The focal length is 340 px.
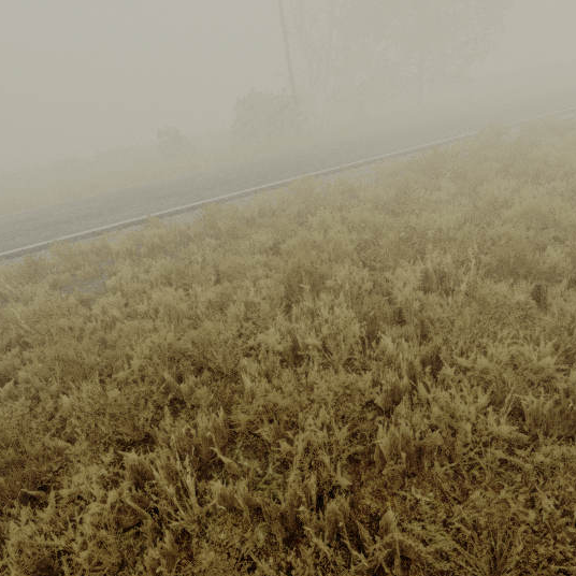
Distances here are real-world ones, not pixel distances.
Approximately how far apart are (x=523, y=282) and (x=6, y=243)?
11.2 meters

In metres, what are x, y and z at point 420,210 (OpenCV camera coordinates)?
(2.15, -1.28, 5.70)

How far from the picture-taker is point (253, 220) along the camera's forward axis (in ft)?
23.8

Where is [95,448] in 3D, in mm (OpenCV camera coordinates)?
(-1383, 1146, 2410)

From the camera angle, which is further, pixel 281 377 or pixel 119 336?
pixel 119 336

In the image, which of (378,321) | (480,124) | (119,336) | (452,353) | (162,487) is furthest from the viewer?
(480,124)

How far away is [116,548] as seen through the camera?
6.88ft

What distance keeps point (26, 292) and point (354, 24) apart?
30.9 metres

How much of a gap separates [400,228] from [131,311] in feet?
13.4

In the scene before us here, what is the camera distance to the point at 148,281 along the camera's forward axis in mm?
5601

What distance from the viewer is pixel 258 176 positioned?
457 inches

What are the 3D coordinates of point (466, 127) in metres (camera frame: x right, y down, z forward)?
(7.17, -6.49, 14.13)

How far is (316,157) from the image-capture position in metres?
13.2

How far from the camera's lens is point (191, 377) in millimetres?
3239

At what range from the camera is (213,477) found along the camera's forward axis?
8.48 feet

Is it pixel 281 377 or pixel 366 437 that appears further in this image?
pixel 281 377

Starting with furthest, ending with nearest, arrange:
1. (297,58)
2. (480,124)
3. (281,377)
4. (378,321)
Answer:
(297,58)
(480,124)
(378,321)
(281,377)

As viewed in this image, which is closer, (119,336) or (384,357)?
(384,357)

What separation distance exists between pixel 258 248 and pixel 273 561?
14.6 feet

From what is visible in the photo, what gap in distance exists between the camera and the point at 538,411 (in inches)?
98.9

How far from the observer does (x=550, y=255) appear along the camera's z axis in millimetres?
4007
